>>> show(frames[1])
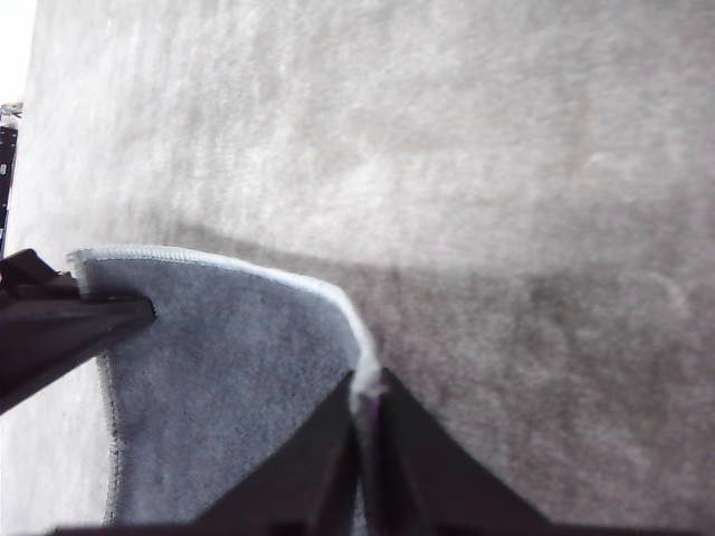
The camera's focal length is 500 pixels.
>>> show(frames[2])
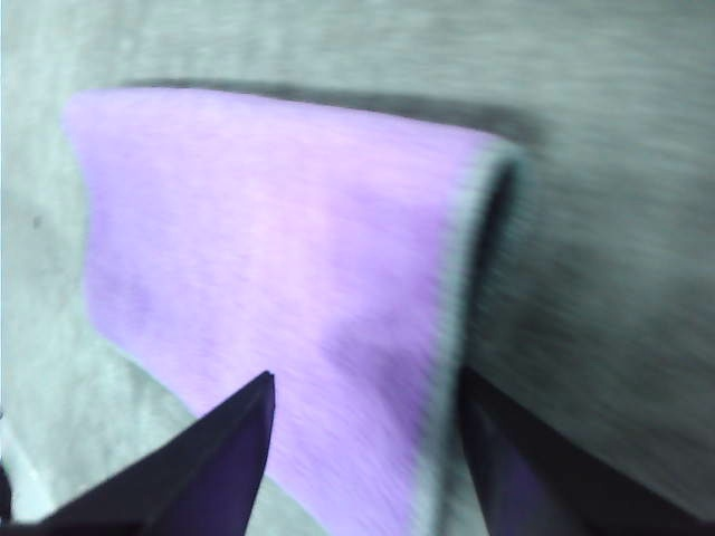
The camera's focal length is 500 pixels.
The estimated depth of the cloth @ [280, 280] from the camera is 154 millimeters.
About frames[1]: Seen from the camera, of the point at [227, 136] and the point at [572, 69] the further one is the point at [227, 136].
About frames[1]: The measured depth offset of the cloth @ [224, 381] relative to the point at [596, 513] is 108 millimeters.
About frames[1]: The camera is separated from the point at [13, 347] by 195 millimeters.
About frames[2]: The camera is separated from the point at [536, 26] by 110 millimeters.
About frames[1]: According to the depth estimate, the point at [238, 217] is 219 millimeters from the camera.
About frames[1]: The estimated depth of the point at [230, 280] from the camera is 201 millimeters.
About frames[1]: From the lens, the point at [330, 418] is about 98 millimeters away.
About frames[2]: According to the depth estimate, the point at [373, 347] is 127 millimeters from the camera.
